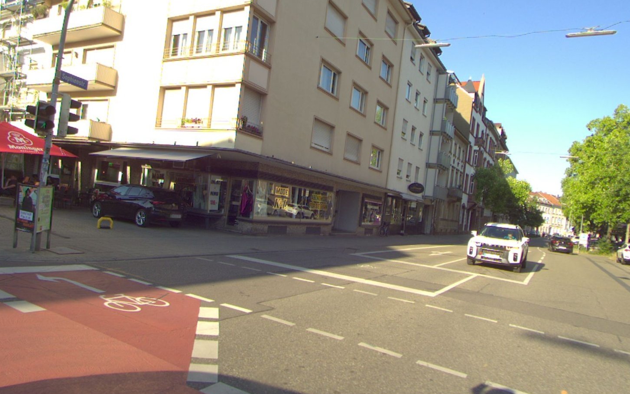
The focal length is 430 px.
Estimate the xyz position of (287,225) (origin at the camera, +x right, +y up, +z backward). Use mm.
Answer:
(-1218, -1223, -19225)

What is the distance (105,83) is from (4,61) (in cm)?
1156

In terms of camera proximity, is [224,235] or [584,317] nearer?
[584,317]

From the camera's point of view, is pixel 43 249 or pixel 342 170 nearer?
pixel 43 249

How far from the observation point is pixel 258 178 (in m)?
17.0

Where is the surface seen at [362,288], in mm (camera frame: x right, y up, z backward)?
(948, -1791, -8694)

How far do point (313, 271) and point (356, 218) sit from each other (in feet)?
52.1

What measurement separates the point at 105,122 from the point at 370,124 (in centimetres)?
1508

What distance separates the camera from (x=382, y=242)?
81.1 ft

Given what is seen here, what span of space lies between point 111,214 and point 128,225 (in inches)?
33.6

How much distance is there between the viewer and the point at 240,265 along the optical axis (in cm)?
1001

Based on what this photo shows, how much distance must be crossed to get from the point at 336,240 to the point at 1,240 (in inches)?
572

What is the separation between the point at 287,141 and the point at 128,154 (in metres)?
6.48

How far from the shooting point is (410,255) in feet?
60.8

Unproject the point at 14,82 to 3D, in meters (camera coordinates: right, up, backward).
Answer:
(-19.62, 7.20, -27.43)

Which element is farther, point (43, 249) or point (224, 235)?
point (224, 235)

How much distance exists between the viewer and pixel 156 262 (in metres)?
9.11

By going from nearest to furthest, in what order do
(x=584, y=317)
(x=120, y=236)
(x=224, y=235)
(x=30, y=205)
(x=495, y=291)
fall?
(x=30, y=205)
(x=584, y=317)
(x=495, y=291)
(x=120, y=236)
(x=224, y=235)

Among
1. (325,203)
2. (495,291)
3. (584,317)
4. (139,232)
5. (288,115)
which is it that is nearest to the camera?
(584,317)

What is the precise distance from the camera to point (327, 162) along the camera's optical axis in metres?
22.0

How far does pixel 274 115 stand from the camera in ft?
57.7

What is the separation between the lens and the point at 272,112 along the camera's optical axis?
17.4 metres

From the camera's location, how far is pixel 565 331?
721 cm
